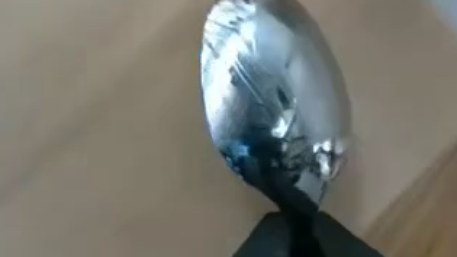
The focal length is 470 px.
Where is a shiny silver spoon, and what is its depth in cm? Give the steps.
Pixel: (273, 89)
Edges: (207, 118), (342, 78)
Size in the image = sqrt((342 - 207)**2 + (118 - 78)**2) = 141 px
Physical size ~ 3.3 cm
Distance from the camera = focal length * physical size / size in the image = 470 * 3.3 / 141 = 11.0 cm
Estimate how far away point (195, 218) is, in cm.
11.3
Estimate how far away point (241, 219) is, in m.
0.114
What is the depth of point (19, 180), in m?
0.107
